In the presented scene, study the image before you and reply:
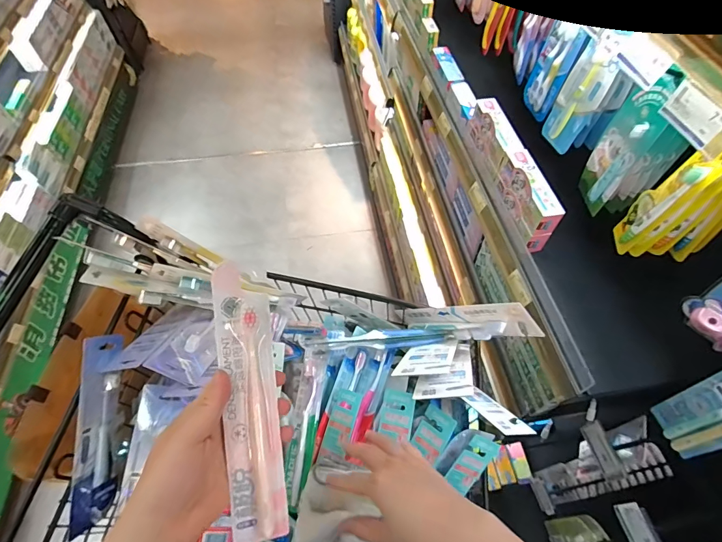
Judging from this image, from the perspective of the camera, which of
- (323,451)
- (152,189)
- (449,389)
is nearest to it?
(449,389)

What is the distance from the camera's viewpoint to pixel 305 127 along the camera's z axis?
2.518 meters

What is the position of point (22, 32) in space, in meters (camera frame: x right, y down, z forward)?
(-1.545, -1.087, 1.780)

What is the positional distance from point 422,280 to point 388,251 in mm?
456

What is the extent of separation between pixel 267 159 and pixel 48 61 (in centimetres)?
112.7

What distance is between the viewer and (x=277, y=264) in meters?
1.926

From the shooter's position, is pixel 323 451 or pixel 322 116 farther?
pixel 322 116

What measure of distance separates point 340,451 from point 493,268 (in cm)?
48.0

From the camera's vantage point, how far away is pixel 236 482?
32.0 cm

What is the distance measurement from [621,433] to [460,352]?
0.355 meters

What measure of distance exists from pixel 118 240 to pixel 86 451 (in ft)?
1.005

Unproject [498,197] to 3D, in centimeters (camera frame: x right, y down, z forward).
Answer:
(26.5, -14.3, 75.4)

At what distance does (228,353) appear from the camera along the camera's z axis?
32.5 centimetres

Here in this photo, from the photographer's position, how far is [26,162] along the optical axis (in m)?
1.623

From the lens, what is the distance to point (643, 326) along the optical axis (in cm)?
63.5

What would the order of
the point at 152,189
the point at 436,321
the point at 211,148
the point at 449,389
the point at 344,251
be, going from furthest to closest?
1. the point at 211,148
2. the point at 152,189
3. the point at 344,251
4. the point at 436,321
5. the point at 449,389

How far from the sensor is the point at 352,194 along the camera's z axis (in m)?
2.125

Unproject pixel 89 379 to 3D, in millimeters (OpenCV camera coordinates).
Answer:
(-341, 136, 490)

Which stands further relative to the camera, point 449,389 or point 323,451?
point 323,451

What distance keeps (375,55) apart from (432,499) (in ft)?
6.178

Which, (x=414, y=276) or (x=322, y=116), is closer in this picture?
(x=414, y=276)

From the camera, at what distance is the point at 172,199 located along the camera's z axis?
7.039ft

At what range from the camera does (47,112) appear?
180.3 cm
